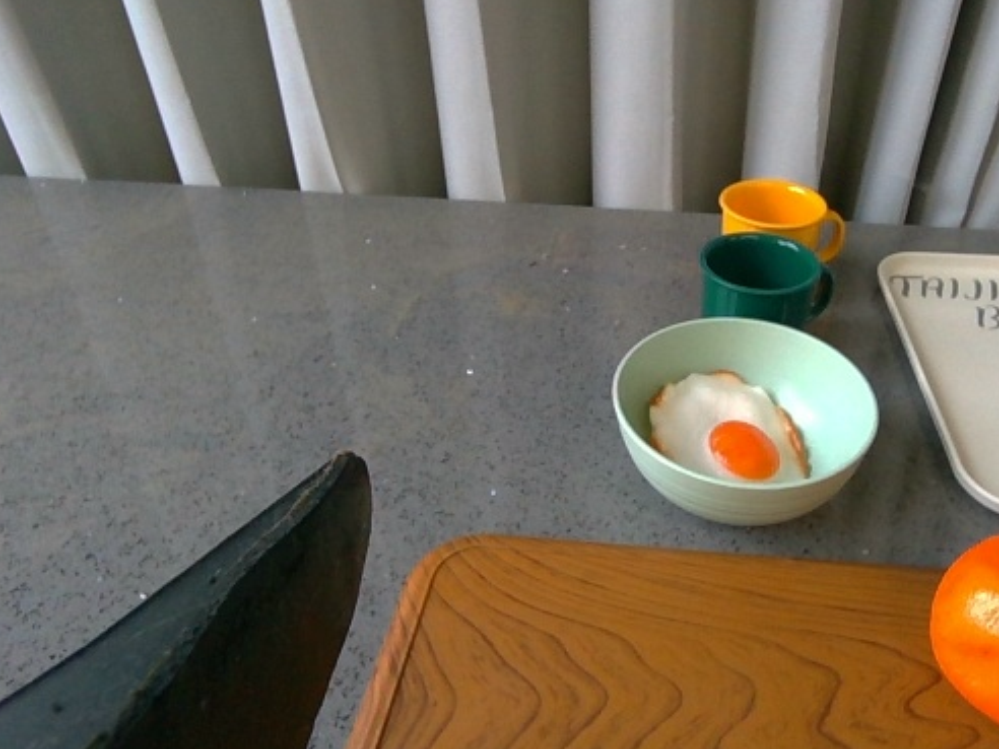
1. which way to nudge the arm for the orange located at column 997, row 654, left or right
right
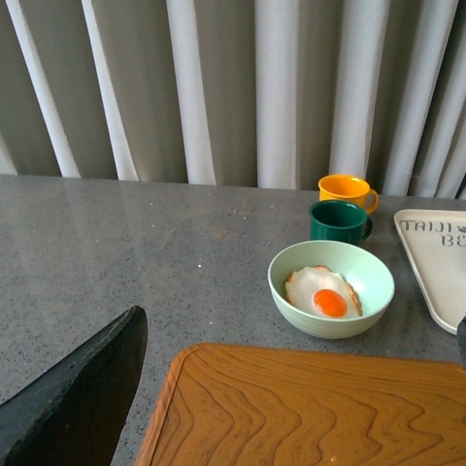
2. which way to nudge the arm for the dark green mug, left or right
right
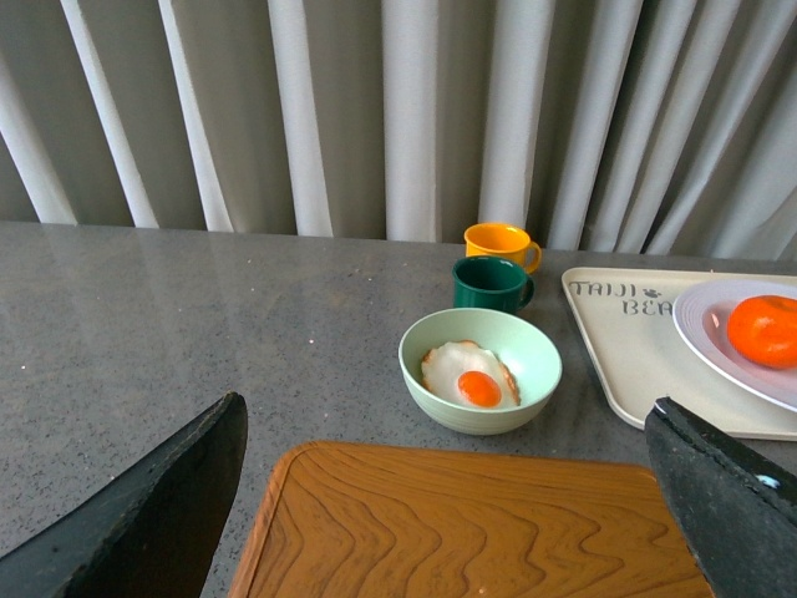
3. which way to nudge the arm for the dark green mug, left or right
right
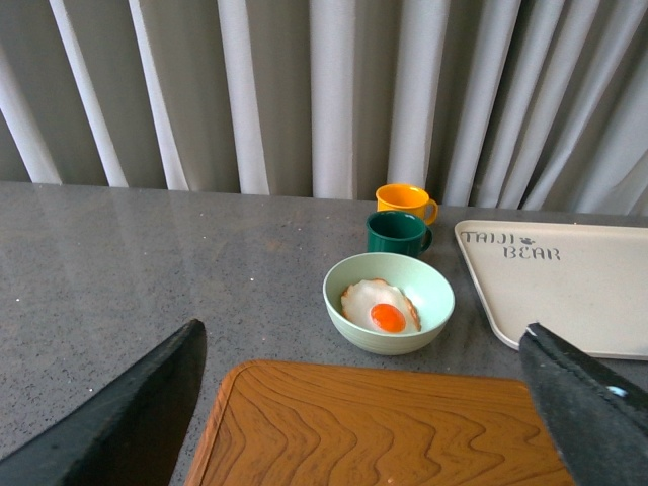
4. which way to nudge the arm for the dark green mug, left or right
right
